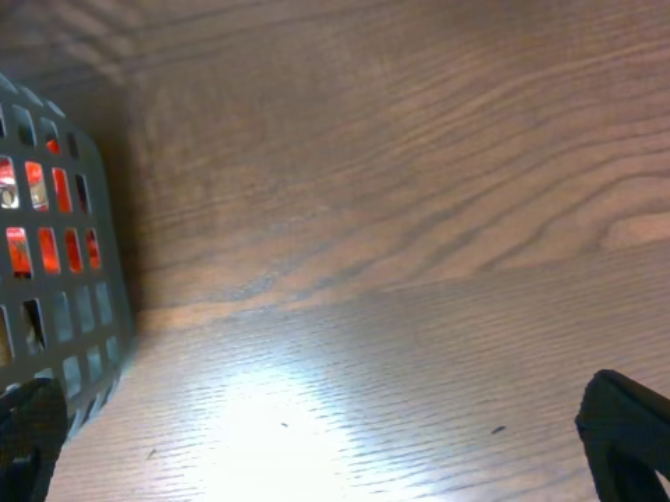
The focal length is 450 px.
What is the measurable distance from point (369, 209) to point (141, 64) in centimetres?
19.8

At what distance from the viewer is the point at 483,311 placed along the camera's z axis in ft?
1.021

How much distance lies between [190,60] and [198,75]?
1.3cm

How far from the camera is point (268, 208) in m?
0.321

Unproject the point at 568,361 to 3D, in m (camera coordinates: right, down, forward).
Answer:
(0.155, 0.074, 0.307)

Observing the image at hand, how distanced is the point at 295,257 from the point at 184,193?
9.4 cm

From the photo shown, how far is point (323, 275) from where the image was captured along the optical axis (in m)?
0.320

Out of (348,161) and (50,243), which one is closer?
(50,243)

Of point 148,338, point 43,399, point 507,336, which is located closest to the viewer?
point 43,399

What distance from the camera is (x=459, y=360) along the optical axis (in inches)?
12.38

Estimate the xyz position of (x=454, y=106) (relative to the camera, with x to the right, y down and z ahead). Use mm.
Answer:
(79, -97, 306)

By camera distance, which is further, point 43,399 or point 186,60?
point 186,60

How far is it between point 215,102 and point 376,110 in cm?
11.5

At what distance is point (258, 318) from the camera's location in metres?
0.326

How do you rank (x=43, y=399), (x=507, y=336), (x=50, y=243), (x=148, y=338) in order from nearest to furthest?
(x=43, y=399), (x=50, y=243), (x=507, y=336), (x=148, y=338)

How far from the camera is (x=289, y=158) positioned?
31.8 centimetres

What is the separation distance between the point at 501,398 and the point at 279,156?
8.90 inches

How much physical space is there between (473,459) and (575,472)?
66mm

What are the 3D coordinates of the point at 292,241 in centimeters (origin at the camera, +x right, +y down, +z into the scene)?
(-3.0, -0.7, 32.1)

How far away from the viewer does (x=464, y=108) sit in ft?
1.001

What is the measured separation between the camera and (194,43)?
0.320 meters

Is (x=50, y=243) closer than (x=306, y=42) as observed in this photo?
Yes

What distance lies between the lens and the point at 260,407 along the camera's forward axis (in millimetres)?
330
